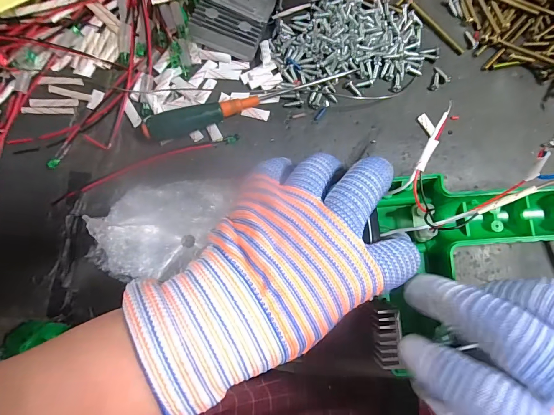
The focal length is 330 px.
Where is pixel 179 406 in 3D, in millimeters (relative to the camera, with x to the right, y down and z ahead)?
(-39, 80, 133)

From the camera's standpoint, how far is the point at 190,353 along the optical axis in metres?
0.135

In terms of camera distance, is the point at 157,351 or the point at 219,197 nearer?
the point at 157,351

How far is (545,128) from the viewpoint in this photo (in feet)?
0.804

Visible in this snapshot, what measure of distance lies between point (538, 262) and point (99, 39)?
13.74 inches

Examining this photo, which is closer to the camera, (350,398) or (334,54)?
(334,54)

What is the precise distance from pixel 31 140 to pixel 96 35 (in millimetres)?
84

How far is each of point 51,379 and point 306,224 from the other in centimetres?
12.1

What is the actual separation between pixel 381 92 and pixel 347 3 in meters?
0.070

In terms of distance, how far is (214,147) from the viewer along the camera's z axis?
0.227 meters

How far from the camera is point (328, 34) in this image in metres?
0.237

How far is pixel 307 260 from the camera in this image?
15.1 centimetres

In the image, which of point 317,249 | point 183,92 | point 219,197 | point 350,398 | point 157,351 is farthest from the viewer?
point 350,398

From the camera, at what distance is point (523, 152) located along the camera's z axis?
24.1 centimetres

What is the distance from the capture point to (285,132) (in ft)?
0.759

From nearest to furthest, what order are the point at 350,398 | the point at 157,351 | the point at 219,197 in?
the point at 157,351, the point at 219,197, the point at 350,398

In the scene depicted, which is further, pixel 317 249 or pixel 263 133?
pixel 263 133

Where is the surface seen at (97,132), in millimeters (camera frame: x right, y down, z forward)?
(-119, -50, 222)

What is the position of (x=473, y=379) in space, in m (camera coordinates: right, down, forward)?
(0.081, 0.071, 0.133)

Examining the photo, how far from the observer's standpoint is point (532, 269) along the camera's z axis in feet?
0.763

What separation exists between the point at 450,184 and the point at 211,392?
7.94 inches

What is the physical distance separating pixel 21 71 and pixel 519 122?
358 millimetres

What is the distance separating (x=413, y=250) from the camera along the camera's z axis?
166 millimetres
